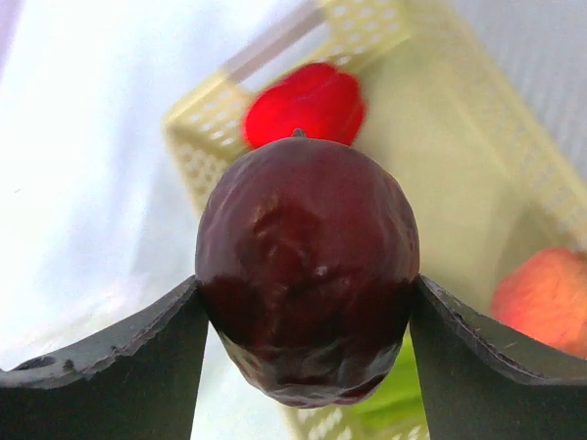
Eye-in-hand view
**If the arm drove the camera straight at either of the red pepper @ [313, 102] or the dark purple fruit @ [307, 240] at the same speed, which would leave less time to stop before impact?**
The dark purple fruit.

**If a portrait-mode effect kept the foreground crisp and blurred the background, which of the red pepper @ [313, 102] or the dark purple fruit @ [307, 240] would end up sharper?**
The dark purple fruit.

